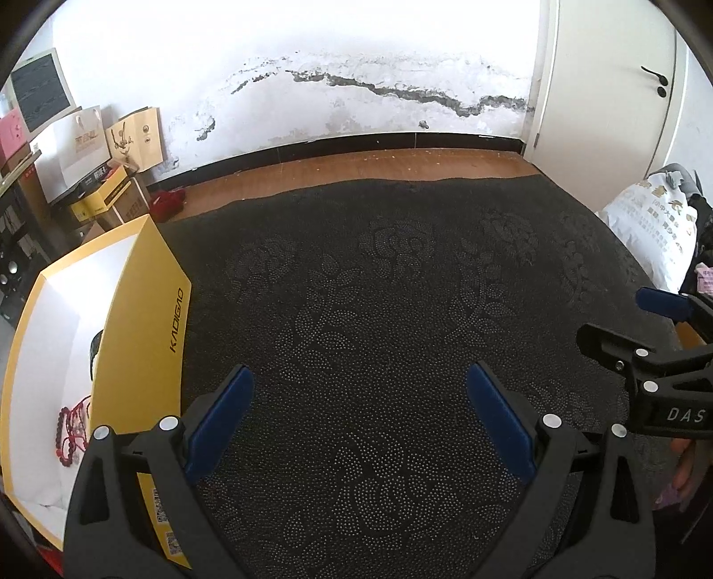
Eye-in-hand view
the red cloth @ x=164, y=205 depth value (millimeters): 1102
